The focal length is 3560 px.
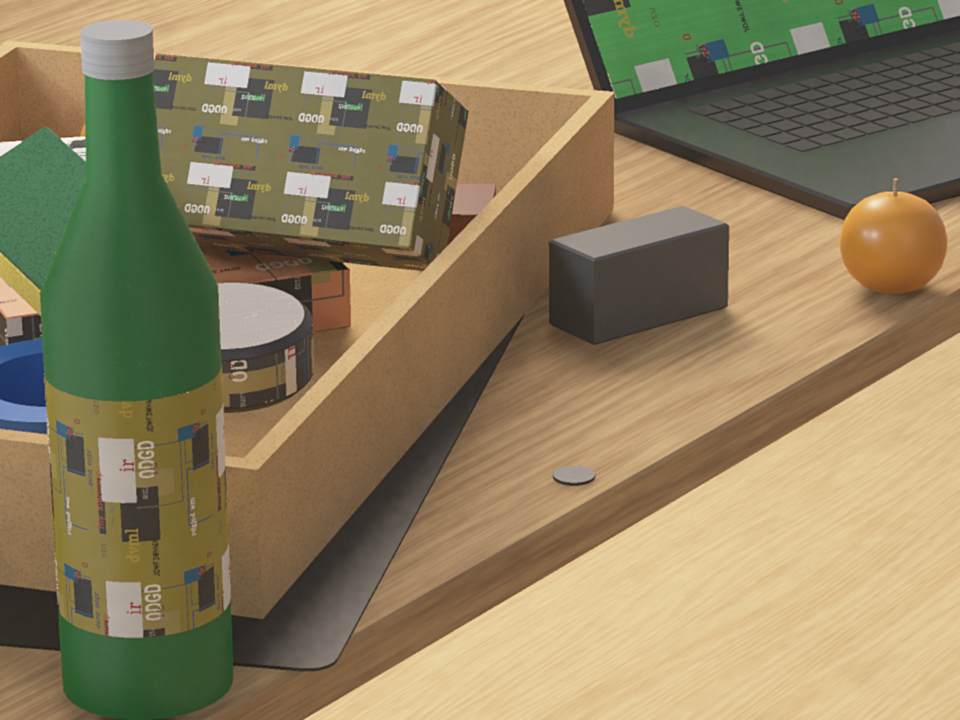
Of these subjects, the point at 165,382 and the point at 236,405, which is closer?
the point at 165,382

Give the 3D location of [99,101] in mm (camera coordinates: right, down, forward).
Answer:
(-158, -107, 1474)

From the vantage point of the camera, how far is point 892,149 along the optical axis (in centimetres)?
224.7

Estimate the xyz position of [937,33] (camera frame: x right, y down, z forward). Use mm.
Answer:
(319, -228, 2484)

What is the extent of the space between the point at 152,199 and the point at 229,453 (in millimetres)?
350

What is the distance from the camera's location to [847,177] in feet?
7.208

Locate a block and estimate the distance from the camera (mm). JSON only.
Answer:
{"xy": [638, 274], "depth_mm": 1971}

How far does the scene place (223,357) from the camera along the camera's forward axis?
1.732m

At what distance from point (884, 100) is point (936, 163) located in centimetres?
13.2

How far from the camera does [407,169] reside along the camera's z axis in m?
1.911

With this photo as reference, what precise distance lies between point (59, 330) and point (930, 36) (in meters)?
1.119

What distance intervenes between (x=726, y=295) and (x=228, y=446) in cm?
33.8

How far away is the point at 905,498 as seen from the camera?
4.057 meters

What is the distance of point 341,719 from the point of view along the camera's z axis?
3562 millimetres

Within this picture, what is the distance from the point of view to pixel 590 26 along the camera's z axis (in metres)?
2.327

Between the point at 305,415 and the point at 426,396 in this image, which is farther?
the point at 426,396

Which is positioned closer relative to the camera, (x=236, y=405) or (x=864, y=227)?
(x=236, y=405)

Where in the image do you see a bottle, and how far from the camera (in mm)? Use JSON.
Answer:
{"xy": [135, 416], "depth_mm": 1499}

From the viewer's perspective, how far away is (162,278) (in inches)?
58.58
